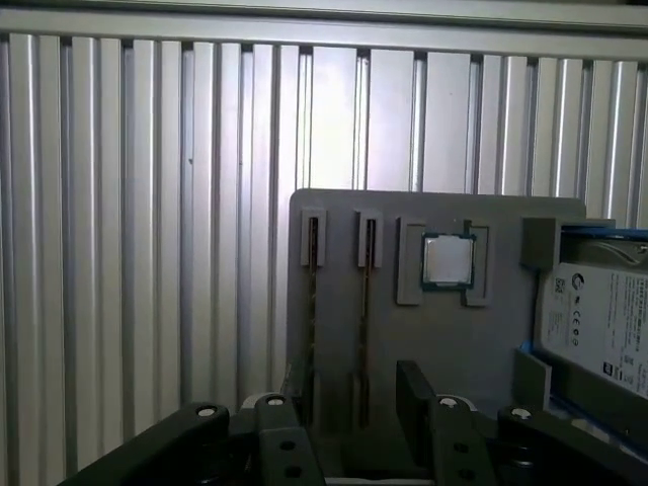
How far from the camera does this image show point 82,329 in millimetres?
276

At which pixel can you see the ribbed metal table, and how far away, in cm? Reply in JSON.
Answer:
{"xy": [153, 254], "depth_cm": 27.4}

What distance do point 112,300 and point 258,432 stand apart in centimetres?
22.2

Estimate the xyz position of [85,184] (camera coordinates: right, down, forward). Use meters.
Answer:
(-0.162, -0.043, 0.269)

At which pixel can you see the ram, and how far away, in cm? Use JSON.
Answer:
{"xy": [367, 305], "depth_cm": 26.9}

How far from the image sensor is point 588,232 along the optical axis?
8.95 inches

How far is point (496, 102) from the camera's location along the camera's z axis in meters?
0.275

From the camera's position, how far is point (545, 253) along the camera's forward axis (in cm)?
24.7

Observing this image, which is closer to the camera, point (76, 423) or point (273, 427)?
point (273, 427)

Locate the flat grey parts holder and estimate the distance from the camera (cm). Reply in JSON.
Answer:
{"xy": [446, 345], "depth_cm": 27.7}

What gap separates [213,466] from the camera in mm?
101

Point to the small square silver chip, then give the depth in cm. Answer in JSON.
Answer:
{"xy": [448, 259], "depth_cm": 26.2}

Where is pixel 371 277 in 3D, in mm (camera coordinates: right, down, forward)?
(31, 20, 267)

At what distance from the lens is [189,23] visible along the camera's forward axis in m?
0.264

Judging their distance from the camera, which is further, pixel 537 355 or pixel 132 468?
pixel 537 355

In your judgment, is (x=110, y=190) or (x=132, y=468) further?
(x=110, y=190)

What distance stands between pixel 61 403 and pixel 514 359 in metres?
0.320

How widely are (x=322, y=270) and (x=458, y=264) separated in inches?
3.52

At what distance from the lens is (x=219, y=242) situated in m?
0.275

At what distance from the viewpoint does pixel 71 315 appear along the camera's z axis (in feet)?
0.905

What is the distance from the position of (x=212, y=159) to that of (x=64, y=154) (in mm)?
100
